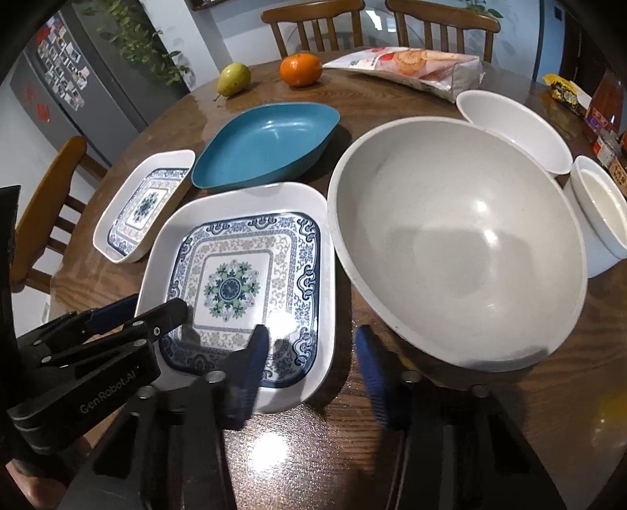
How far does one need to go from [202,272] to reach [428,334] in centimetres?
15.6

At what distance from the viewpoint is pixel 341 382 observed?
12.1cm

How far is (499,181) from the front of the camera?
0.373ft

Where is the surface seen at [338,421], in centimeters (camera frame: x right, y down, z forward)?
(1.5, 8.3, 11.1)

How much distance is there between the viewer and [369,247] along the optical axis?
4.56 inches

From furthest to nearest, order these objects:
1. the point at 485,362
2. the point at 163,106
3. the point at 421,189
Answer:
the point at 163,106 → the point at 421,189 → the point at 485,362

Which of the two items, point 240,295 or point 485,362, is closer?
point 485,362

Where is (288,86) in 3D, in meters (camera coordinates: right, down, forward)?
(-0.036, -0.278, 0.295)

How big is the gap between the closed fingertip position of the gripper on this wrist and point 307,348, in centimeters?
1.0

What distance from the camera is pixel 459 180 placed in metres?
0.129

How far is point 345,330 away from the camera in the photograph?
133 mm

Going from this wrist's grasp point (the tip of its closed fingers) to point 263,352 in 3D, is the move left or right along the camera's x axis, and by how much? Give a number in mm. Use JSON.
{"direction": "left", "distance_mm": 23}

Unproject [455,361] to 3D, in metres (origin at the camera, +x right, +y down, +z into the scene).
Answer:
(0.047, 0.031, 0.065)

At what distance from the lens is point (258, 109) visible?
0.728 ft

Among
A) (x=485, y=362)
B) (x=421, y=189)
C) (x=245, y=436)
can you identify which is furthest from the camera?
(x=421, y=189)

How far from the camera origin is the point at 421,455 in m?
0.042

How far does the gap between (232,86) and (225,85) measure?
0.040 feet

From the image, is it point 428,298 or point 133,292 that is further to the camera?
point 133,292

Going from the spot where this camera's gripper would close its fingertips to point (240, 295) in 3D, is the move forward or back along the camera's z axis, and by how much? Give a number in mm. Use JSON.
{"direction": "forward", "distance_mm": 25}

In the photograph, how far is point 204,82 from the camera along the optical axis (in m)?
0.950

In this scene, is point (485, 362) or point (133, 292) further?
point (133, 292)

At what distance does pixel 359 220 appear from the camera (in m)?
0.117

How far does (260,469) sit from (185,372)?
0.082m

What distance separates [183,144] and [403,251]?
1.088ft

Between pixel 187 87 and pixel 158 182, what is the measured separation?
51.37 inches

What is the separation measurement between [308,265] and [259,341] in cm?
6.5

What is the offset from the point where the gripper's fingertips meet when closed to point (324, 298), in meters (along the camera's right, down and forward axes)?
(0.007, -0.019, 0.012)
